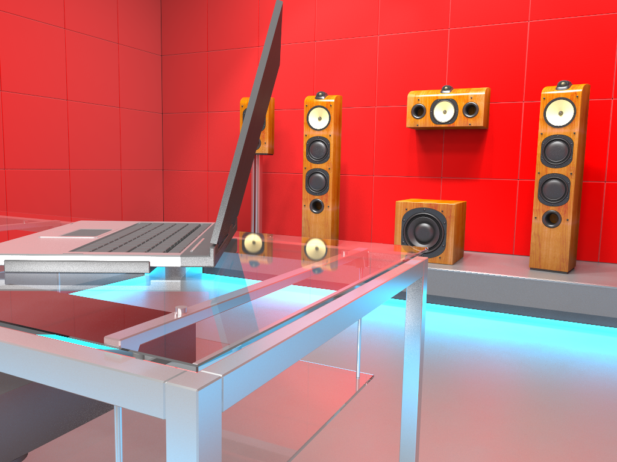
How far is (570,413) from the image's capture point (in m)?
1.80

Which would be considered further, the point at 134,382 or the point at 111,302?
the point at 111,302

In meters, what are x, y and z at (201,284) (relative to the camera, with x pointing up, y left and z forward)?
(-0.05, 0.10, 0.52)

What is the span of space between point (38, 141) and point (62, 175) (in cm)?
30

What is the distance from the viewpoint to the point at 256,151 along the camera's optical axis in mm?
3731

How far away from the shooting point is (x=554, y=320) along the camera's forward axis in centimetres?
292

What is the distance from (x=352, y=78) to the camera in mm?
3935

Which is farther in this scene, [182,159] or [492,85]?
[182,159]

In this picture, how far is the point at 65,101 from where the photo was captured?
3857 millimetres

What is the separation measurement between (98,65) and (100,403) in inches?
157

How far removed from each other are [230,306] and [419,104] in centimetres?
328

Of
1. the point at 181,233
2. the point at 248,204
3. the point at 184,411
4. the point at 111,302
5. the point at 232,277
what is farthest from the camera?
the point at 248,204

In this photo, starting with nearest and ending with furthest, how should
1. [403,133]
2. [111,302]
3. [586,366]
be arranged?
1. [111,302]
2. [586,366]
3. [403,133]

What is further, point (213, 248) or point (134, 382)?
point (213, 248)

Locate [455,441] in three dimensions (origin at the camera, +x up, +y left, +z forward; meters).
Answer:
(-0.63, -0.44, 1.60)

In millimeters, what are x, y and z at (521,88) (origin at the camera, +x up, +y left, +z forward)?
(916, -1369, 3434)

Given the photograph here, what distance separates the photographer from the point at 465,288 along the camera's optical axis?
294 centimetres

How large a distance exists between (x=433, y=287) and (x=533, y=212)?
27.7 inches

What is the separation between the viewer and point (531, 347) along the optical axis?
246 centimetres

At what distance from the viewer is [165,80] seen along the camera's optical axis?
15.4 feet

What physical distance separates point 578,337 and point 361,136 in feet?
6.67

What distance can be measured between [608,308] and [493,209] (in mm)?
1111

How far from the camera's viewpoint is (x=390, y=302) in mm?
3240
